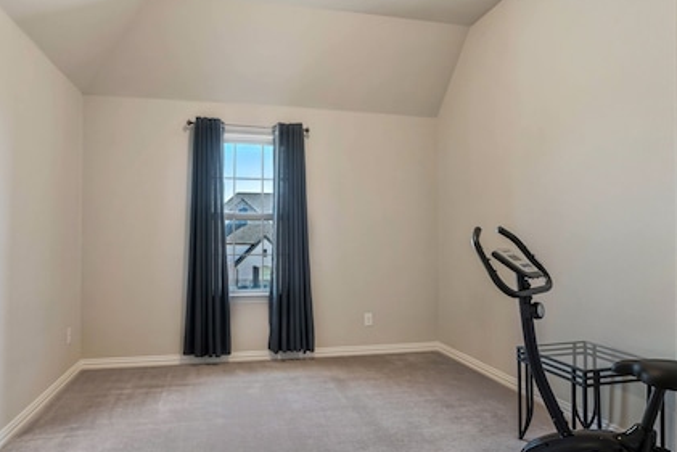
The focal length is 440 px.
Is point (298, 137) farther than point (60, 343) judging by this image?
Yes

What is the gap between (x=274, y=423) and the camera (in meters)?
2.52

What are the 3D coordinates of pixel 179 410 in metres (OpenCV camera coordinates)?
(-1.02, 1.19, 2.70)

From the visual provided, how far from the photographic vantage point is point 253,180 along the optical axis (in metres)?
4.19

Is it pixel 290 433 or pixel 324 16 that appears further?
pixel 324 16

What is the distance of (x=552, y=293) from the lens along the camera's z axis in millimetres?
2815

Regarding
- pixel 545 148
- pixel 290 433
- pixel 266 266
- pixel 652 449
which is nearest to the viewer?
pixel 652 449

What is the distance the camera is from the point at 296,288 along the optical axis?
3935 mm

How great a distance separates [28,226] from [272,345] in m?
2.09

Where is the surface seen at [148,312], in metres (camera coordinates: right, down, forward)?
(-1.66, 0.76, 3.73)

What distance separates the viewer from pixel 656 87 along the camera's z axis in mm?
2190

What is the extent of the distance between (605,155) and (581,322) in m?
0.96

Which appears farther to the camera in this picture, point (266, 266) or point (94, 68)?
point (266, 266)

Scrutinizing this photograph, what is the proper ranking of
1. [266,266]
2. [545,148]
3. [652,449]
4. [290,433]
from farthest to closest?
[266,266], [545,148], [290,433], [652,449]

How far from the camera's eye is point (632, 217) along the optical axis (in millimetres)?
2290

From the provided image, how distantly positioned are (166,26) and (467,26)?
2.43m

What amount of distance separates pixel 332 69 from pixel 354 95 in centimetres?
35

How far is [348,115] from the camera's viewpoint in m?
4.28

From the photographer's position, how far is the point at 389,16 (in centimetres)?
364

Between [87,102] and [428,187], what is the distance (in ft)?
10.4

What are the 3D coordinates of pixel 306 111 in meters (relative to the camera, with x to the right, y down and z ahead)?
(-0.31, -1.05, 4.17)

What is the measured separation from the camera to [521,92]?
125 inches

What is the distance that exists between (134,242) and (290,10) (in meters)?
2.28
